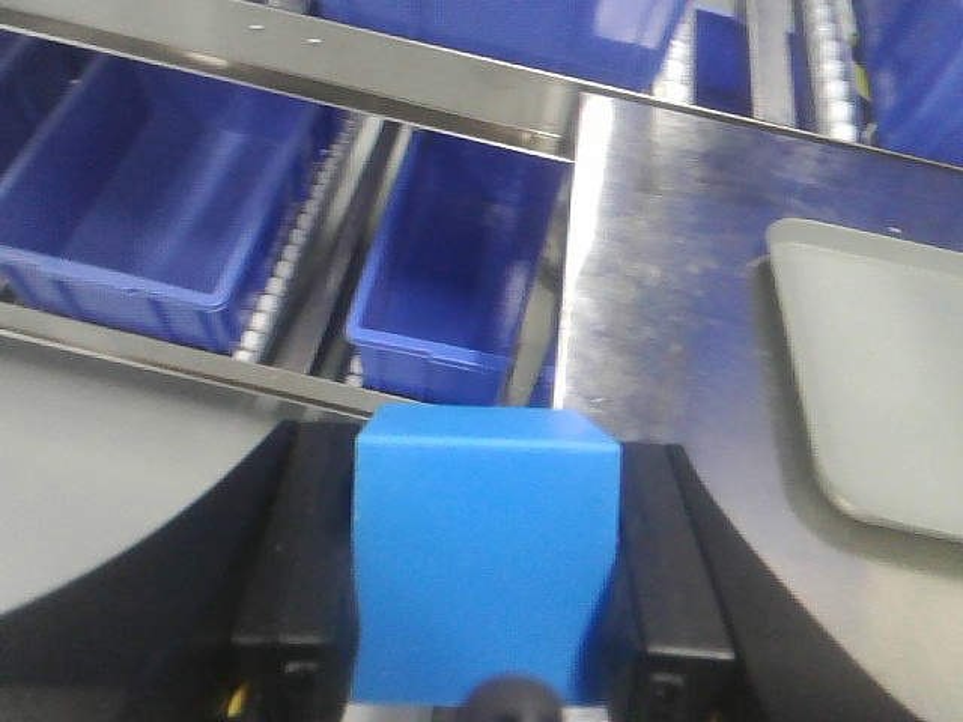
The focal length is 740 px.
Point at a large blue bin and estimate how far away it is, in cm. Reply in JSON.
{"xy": [604, 41], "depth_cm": 64.0}
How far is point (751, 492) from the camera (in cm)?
39.2
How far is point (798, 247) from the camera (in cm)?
54.1
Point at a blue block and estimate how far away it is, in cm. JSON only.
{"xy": [486, 507], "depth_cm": 9.5}
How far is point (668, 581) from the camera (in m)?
0.09
